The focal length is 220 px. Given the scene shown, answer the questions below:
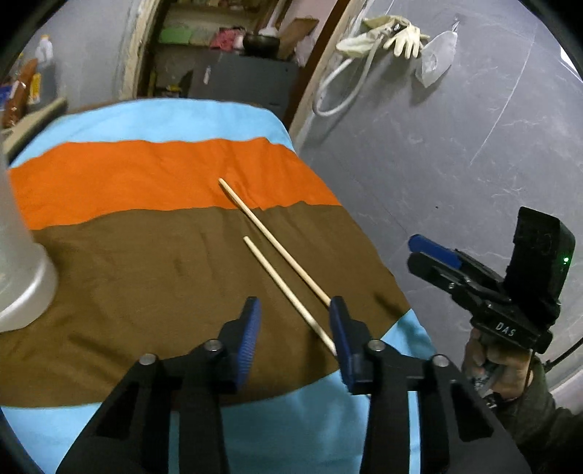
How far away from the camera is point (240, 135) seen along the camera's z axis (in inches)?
12.71

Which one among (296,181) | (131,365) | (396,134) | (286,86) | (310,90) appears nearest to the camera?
(131,365)

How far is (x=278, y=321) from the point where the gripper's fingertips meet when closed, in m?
0.03

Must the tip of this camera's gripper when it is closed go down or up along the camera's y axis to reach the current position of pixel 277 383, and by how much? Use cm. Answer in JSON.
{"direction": "down", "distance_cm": 4.7}

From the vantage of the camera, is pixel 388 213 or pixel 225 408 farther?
pixel 388 213

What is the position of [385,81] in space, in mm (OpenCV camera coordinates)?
(349, -622, 619)

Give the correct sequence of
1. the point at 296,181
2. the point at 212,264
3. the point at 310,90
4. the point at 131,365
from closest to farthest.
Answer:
the point at 131,365, the point at 212,264, the point at 296,181, the point at 310,90

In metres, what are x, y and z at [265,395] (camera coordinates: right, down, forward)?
(-0.016, 0.085, 0.107)

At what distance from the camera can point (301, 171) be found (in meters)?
0.32

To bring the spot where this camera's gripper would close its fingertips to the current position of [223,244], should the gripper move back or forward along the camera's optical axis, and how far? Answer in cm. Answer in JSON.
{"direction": "forward", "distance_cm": 4.3}

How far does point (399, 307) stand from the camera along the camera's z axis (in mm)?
200

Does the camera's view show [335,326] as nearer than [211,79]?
Yes

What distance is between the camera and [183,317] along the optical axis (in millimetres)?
122

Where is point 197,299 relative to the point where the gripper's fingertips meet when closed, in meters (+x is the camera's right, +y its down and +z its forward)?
(-0.062, 0.000, 0.004)

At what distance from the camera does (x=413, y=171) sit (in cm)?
63.4

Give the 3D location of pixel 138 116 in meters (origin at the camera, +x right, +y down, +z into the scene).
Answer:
(-0.250, -0.210, 0.252)

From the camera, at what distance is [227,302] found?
5.59 inches

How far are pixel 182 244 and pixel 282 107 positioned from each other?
127.4 centimetres

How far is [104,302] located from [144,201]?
4.12 inches

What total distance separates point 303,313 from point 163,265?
0.11 m

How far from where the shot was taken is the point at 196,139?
27.9 centimetres

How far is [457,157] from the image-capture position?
0.49 meters

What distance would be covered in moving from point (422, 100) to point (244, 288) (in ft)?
2.58

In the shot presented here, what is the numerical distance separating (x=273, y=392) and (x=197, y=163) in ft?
0.81

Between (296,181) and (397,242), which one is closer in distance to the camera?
(296,181)

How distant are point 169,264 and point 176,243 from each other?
0.070ft

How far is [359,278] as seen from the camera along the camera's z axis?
0.21 m
